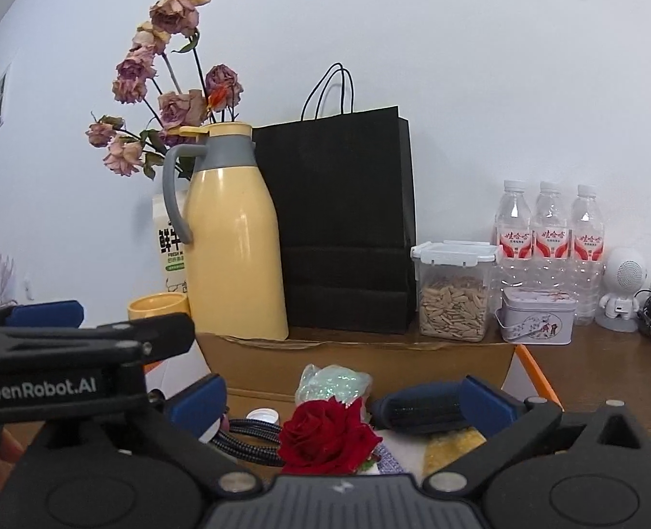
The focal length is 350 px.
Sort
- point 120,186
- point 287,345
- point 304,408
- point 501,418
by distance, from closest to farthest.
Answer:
1. point 501,418
2. point 304,408
3. point 287,345
4. point 120,186

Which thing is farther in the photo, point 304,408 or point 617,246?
point 617,246

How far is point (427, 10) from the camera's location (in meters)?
0.50

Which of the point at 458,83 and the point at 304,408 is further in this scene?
the point at 458,83

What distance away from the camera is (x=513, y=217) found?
50.2 centimetres

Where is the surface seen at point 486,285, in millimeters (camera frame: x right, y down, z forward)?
(211, 25, 437)

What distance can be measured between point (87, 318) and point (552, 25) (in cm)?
146.8

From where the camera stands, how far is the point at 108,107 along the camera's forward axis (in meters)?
0.82

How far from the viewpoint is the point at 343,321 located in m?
0.54

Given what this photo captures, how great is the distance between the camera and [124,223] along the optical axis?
85.6 cm

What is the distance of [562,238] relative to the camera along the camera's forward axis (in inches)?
18.06

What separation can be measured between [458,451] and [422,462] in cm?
2.7

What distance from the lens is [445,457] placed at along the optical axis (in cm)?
16.9

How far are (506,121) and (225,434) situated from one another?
57.9 cm

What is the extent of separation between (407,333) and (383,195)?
0.20 meters

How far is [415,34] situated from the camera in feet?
1.72

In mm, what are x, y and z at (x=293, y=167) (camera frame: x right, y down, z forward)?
(-51, -152, 546)

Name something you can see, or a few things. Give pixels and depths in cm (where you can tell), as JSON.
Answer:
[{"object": "braided cable", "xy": [248, 439]}, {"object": "red rose", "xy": [327, 436], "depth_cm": 16.6}, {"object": "dark brush-like roll", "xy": [421, 410], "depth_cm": 18.5}, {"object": "crumpled clear wrapper", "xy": [334, 381]}]
